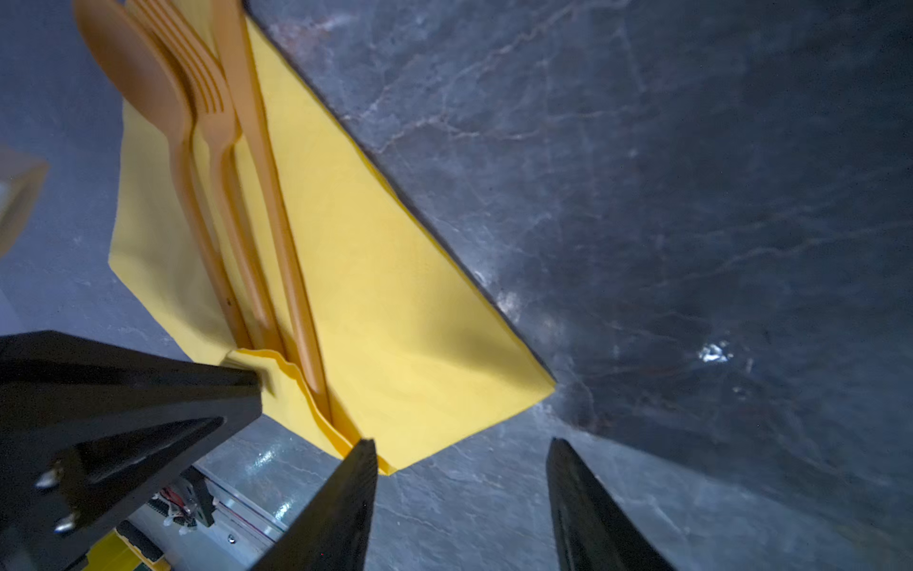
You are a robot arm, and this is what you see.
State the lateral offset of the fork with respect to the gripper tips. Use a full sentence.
I need to move sideways to line up with the fork, and the move is 0.097 m to the left.
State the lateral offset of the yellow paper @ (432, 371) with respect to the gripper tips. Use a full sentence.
I need to move sideways to line up with the yellow paper, and the move is 0.009 m to the left.
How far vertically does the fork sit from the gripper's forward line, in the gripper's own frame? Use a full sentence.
On the wrist cam picture, the fork is away from where the fingers aim, vertically, by 0.110 m up.
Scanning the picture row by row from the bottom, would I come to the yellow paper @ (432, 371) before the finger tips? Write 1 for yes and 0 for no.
0.
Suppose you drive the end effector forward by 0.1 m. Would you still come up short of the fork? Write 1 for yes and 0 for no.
0
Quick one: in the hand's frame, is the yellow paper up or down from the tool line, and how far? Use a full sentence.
In the gripper frame, the vertical correction needed to align with the yellow paper is 0.006 m up.
